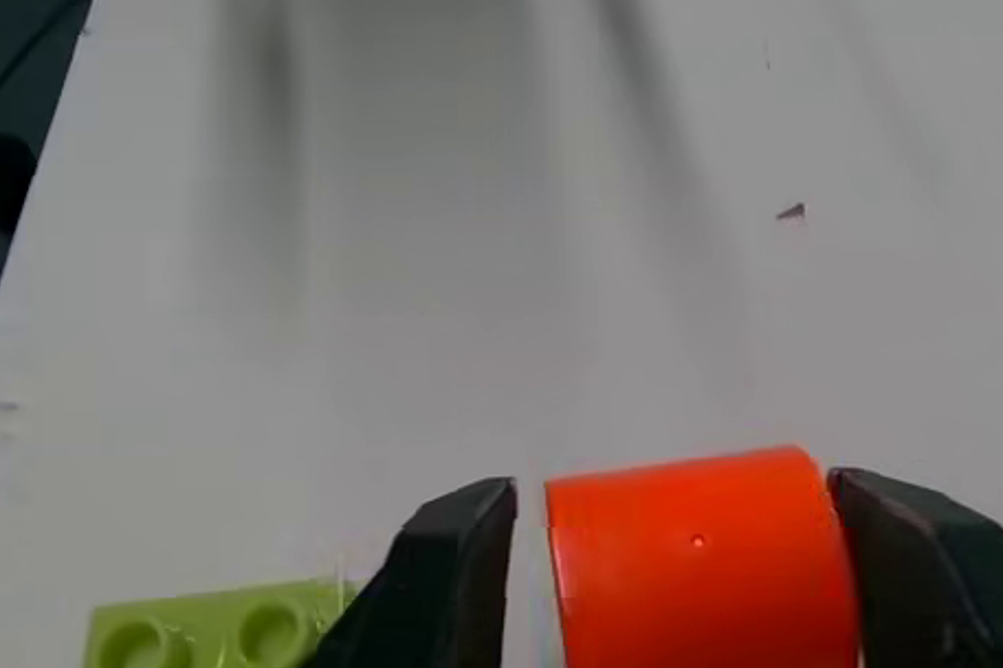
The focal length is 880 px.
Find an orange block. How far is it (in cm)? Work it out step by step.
Location: (702, 574)
Edge pixels: (561, 626), (853, 584)
Size in the image = sqrt((853 - 561)^2 + (626 - 584)^2) = 295 px
Actual size ≈ 3.1 cm
Depth = focal length * actual size / size in the image = 880 * 3.1 / 295 = 9.2 cm
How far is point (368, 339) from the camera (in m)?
0.170
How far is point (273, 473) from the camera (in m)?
0.157
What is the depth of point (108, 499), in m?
0.155
